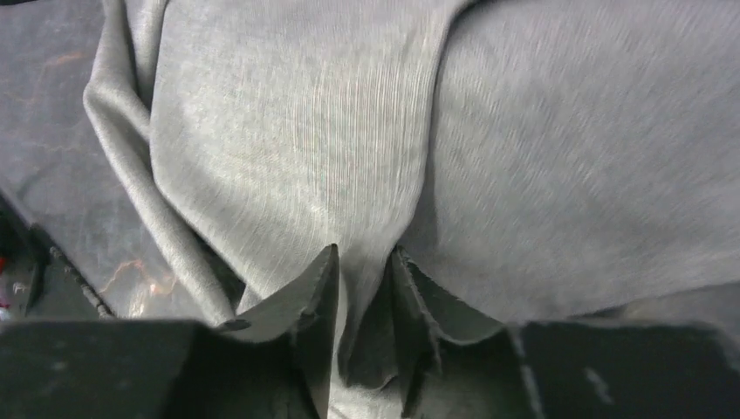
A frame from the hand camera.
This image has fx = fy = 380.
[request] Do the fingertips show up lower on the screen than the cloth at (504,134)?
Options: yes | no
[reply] yes
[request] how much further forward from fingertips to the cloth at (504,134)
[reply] 1.9 centimetres.
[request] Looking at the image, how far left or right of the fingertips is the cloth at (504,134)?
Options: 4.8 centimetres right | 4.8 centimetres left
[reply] 4.8 centimetres right
